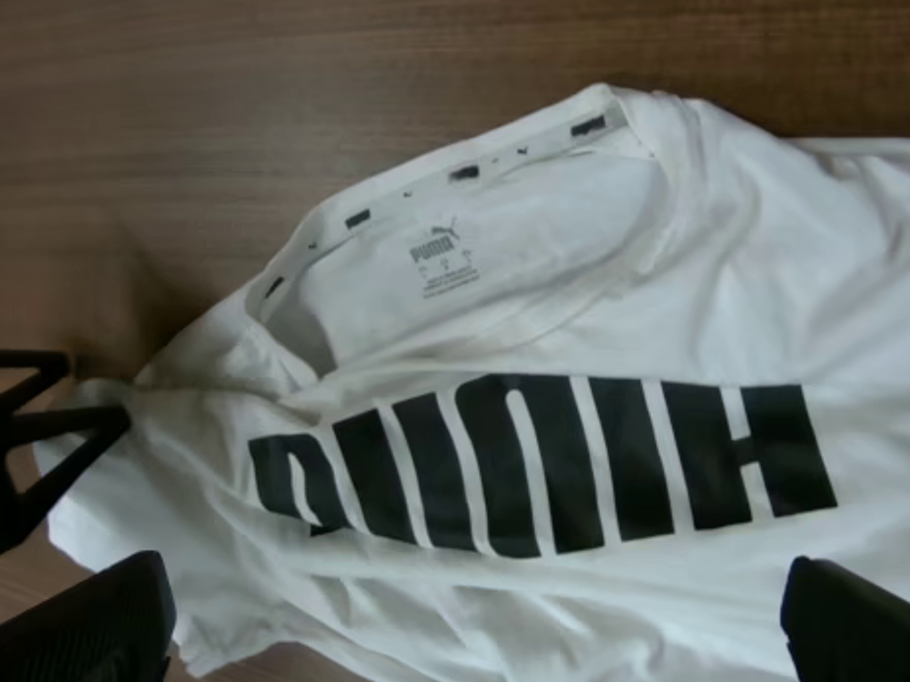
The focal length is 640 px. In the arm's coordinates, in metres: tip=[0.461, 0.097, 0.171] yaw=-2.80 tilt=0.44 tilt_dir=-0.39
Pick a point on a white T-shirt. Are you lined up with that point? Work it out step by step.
White T-shirt: at (657, 350)
Going straight down, the gripper lands at: (637, 383)
Error right in the image ≈ 0.007 m
Error up in the image ≈ 0.013 m
Image right, in the arm's axes = (cos(yaw), sin(yaw)) = (cos(-2.80), sin(-2.80)) = (-0.942, -0.335)
Image up, in the arm's axes = (-sin(yaw), cos(yaw)) = (0.335, -0.942)
Move = error right * image right + error up * image up = 0.007 * (-0.942, -0.335) + 0.013 * (0.335, -0.942) = (-0.002, -0.015) m
Goal = tip + move = (0.461, 0.097) + (-0.002, -0.015) = (0.459, 0.082) m
Length of the move = sqrt((-0.002)^2 + (-0.015)^2) = 0.015 m
Lined up (within 0.02 m)? 0.015 < 0.02, so yes
